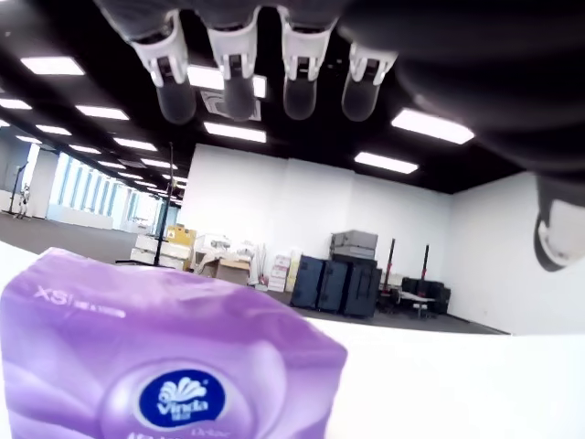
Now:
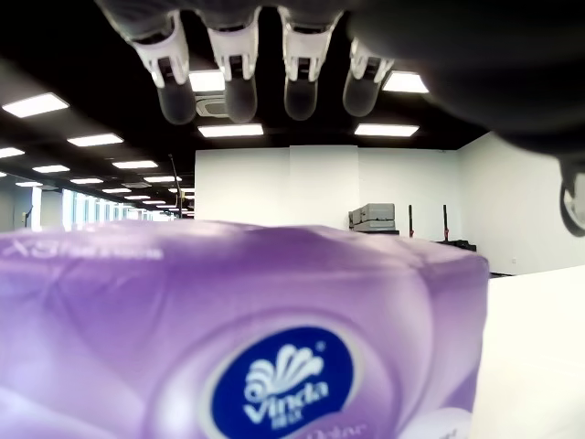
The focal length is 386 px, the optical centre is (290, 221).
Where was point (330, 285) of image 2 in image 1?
[217, 350]
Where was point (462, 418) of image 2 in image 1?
out of view
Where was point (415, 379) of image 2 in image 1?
[269, 416]
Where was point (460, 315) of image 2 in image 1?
[311, 384]
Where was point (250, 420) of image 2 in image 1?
[160, 412]
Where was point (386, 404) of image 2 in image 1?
[246, 426]
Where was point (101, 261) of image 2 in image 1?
[90, 312]
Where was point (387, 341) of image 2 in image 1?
[250, 389]
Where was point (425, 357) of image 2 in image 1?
[278, 404]
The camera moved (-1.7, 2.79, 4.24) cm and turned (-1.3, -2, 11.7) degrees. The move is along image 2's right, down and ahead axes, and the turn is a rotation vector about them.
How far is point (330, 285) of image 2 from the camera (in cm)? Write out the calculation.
In image 1: (217, 350)
Lens distortion: too large to triangulate
Estimated depth ≈ 6.8 cm
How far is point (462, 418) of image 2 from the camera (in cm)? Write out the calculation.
In image 1: out of view, so can't triangulate
Estimated depth ≈ 8.2 cm
